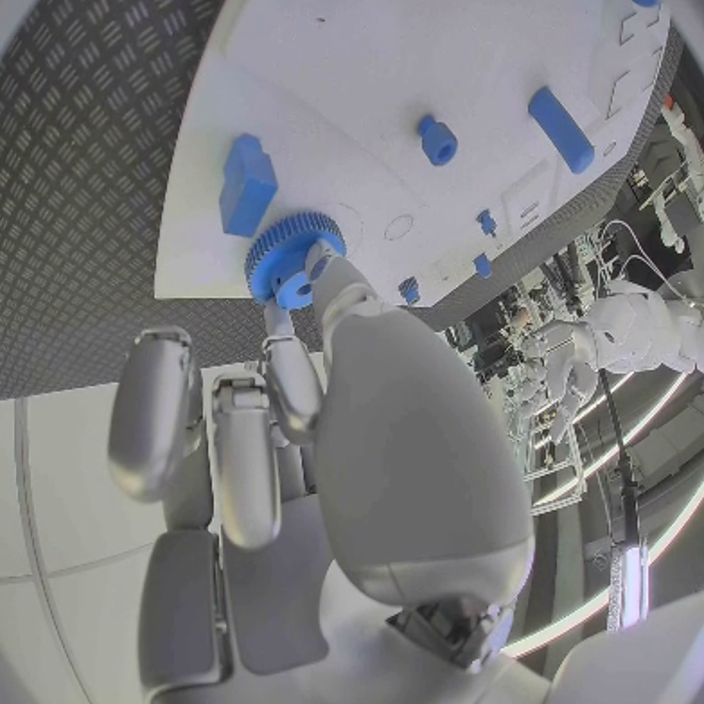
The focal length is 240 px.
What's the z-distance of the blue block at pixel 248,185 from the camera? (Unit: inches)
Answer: 2.5
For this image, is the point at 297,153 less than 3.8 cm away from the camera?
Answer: no
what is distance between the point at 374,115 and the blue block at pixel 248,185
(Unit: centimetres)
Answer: 5.0
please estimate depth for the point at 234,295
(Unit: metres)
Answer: 0.152
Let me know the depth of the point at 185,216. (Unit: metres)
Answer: 0.085
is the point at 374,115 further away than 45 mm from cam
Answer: yes
